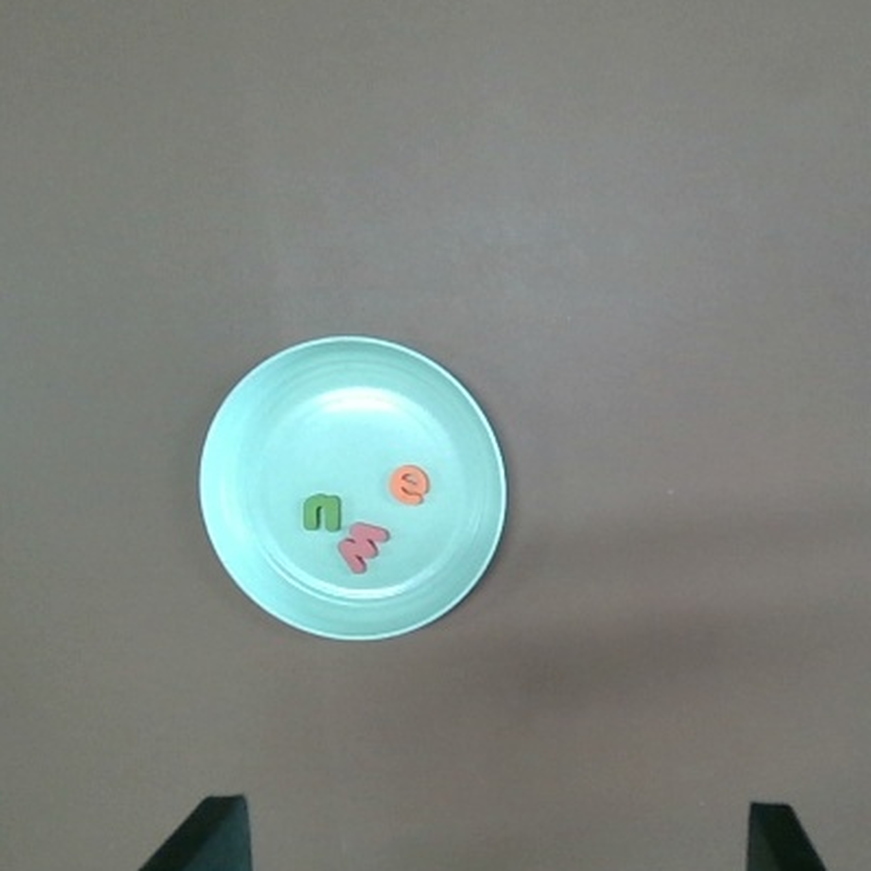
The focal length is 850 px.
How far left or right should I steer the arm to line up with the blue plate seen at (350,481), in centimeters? left 12.8cm
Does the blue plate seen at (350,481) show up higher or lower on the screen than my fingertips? higher
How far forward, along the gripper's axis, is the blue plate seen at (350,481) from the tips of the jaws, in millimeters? about 412mm
